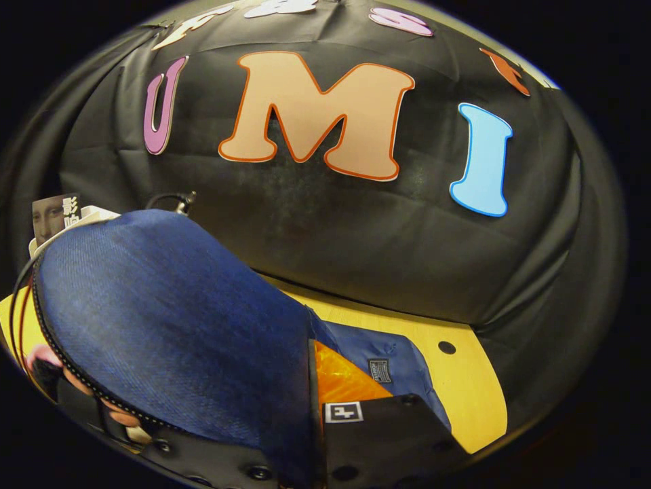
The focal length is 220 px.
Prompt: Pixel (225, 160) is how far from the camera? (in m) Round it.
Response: 0.40 m

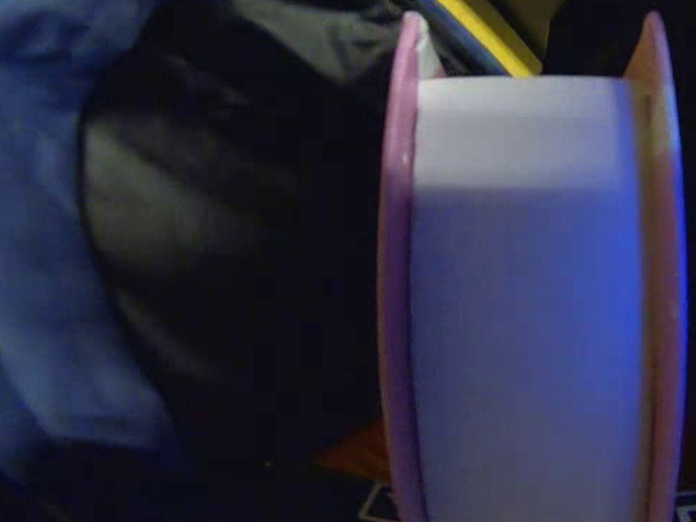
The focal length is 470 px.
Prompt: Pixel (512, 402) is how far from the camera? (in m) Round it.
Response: 0.07 m

